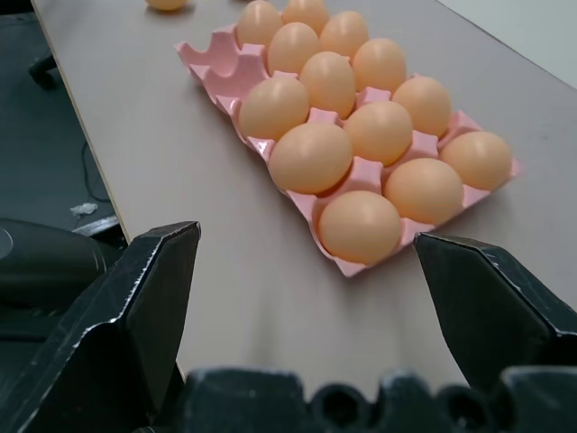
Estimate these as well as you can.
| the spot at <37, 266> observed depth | 366 mm |
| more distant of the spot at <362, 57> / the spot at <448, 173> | The spot at <362, 57> |
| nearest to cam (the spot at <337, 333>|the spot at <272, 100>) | The spot at <337, 333> |
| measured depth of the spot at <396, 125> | 203 mm |
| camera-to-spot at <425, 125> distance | 221 mm |
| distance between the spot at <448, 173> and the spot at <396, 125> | 40 mm |
